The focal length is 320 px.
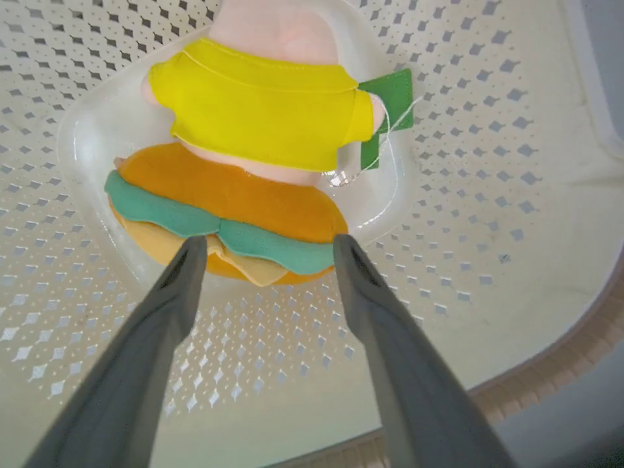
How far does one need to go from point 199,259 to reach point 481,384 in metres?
0.118

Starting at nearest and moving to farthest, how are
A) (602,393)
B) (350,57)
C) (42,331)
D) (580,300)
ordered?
1. (580,300)
2. (42,331)
3. (350,57)
4. (602,393)

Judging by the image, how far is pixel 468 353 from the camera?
14.4 cm

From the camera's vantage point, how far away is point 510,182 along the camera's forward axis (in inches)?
6.61

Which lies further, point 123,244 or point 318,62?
point 123,244

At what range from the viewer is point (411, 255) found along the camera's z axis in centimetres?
22.0

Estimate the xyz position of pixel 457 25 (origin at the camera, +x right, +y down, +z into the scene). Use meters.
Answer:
(0.073, -0.104, 0.161)

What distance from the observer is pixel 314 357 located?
179 mm

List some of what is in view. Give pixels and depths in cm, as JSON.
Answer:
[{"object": "doll", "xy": [262, 108], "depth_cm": 16.9}]

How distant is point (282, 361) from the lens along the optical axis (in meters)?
0.183

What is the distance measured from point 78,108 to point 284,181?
16.8 centimetres

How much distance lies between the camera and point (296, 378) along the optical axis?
6.62 inches

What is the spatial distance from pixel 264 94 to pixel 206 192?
62mm

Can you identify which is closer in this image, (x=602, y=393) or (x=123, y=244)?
(x=123, y=244)

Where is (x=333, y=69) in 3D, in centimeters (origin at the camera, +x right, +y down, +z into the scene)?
(1.1, -9.2, 17.5)

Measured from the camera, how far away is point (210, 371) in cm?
18.7

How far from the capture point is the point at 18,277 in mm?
167

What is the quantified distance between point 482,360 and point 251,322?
5.58 inches
